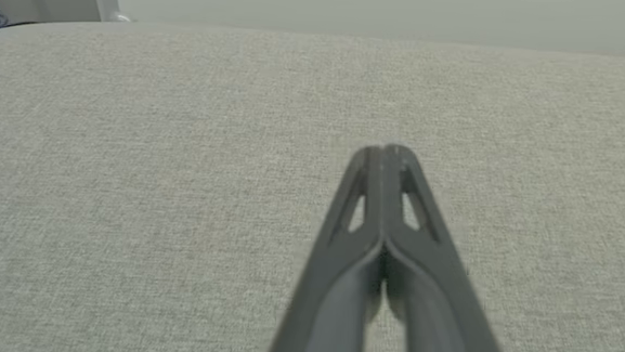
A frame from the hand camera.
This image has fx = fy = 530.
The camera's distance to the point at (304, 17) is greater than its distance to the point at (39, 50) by 27.1 cm.
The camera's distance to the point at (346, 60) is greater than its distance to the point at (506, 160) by 10.3 cm.
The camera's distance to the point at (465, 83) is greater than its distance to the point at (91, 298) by 13.4 cm.
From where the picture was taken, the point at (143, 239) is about 26.4 cm away.
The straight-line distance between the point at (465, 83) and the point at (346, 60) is 9.5 cm.
